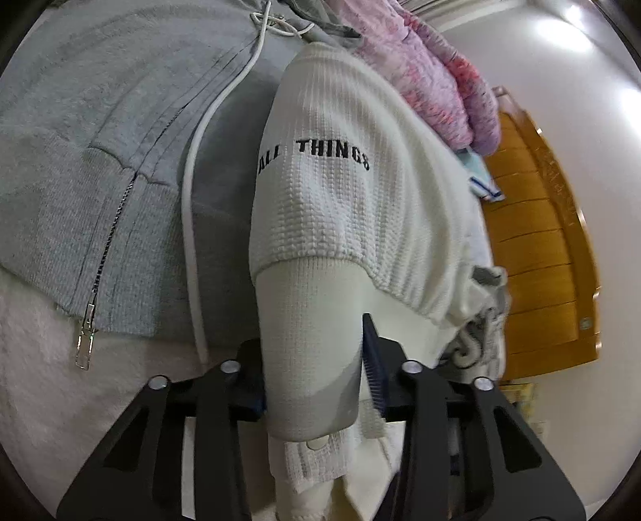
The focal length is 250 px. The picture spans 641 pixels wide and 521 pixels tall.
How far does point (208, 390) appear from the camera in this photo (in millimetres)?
63

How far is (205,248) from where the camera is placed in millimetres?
111

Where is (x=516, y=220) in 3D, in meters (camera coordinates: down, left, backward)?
(-0.187, -0.903, -0.868)

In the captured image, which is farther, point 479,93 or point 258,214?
point 479,93

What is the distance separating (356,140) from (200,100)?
10.3 cm

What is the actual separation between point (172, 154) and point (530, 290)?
1.147 m

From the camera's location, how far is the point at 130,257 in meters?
0.083

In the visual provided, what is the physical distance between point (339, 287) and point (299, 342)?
25mm

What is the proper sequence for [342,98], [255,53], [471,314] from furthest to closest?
[471,314]
[255,53]
[342,98]

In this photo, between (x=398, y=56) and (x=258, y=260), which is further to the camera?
(x=398, y=56)

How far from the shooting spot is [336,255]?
0.091 metres

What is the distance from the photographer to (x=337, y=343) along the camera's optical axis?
0.087m

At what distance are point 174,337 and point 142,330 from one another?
0.61 inches

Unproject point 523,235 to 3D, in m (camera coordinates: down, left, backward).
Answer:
(-0.113, -0.902, -0.829)

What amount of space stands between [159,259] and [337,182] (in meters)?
0.086

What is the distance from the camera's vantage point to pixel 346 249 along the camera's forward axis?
0.306ft

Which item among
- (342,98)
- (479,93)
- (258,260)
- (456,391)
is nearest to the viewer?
(456,391)

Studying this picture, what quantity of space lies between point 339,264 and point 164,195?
0.088 meters

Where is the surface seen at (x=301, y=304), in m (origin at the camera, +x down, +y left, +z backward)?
(0.016, 0.007, -0.087)

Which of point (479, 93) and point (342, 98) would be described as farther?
point (479, 93)

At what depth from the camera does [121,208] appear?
8.2 centimetres

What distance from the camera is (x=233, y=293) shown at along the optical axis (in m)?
0.118

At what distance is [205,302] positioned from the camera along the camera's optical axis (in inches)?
4.16
